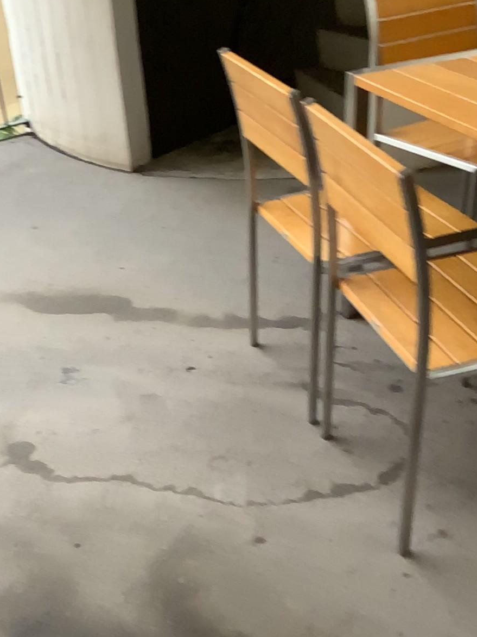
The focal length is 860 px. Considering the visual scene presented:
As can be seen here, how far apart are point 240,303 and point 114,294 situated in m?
0.44

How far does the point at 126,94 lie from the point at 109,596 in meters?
2.55

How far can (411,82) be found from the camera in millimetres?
2251

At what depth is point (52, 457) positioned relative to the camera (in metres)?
2.15

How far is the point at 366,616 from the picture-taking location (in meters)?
1.68

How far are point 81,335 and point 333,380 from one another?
840 millimetres

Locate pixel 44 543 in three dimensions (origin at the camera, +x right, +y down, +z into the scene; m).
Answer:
(-0.43, 0.50, 1.88)

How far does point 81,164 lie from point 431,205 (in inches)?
99.3

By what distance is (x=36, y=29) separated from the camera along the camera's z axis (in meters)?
4.19

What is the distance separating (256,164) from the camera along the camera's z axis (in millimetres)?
2504

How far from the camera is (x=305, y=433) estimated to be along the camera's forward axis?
2204mm

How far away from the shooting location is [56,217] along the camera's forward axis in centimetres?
351

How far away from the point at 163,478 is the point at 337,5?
327 cm

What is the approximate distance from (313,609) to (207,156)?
9.05 ft

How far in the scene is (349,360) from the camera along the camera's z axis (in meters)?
2.42

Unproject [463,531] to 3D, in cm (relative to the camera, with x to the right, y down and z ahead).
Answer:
(49, 46, 187)

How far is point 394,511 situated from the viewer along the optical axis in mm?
1935

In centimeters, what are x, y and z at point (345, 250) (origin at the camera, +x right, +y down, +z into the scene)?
(24, -15, 194)
